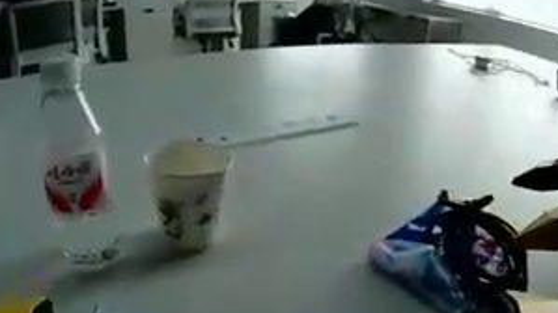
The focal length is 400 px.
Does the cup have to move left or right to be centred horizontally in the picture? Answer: Right
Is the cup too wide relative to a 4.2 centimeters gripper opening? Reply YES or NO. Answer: YES
